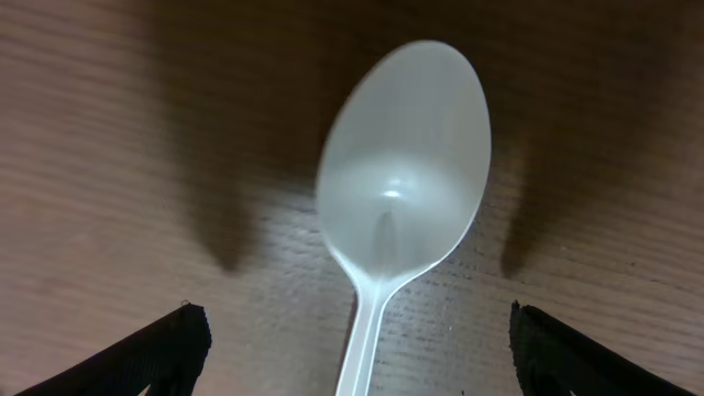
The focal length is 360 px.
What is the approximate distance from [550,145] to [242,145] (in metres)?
0.077

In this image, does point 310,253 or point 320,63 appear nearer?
point 320,63

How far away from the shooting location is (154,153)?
0.093 m

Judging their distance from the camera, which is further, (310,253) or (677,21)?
(310,253)

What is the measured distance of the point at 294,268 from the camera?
0.355 ft

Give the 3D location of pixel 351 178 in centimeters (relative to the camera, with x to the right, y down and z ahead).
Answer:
(-0.1, -0.5, 8.4)

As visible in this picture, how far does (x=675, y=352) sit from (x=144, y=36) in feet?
0.593

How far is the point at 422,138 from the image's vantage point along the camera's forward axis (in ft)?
0.256

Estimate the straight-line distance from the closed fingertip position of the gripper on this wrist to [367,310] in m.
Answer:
0.018

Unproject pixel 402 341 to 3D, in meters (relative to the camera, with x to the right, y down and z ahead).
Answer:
(0.016, 0.048, 0.120)

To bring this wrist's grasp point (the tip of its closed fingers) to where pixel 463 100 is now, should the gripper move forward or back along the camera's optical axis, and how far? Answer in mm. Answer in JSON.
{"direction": "back", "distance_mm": 22}

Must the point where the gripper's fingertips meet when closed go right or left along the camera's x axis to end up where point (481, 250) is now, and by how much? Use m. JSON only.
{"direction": "right", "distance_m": 0.037}

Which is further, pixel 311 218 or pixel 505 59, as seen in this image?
pixel 311 218

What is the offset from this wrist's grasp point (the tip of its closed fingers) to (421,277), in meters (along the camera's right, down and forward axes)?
(0.021, -0.010, 0.012)

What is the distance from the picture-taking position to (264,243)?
10.4 cm

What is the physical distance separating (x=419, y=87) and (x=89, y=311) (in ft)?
0.425

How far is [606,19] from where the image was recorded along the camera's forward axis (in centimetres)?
7.4

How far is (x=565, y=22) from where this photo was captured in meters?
0.075

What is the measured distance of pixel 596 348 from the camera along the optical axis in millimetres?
68

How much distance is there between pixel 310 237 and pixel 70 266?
78mm

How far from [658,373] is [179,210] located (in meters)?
0.165

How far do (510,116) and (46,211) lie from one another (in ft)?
0.427

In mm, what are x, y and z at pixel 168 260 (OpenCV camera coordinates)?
(-57, 19, 109)

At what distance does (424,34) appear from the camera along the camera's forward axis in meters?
0.078

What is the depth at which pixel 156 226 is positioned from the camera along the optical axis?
103 mm
